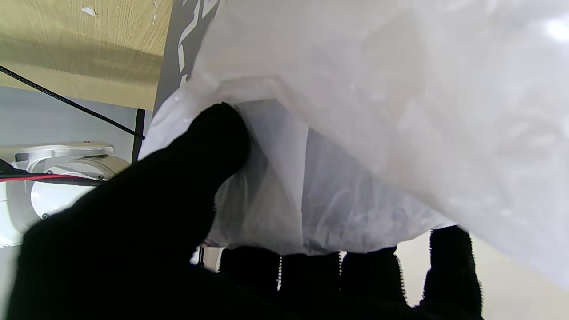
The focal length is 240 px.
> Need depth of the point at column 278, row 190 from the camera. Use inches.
3.6 in
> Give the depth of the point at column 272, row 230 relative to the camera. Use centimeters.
9.1 cm
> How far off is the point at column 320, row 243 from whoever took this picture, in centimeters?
9.2 cm
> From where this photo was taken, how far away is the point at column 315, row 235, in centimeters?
9.1 cm
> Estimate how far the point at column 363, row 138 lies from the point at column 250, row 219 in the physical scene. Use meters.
0.053 m
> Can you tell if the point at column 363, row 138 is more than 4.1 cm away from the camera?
Yes
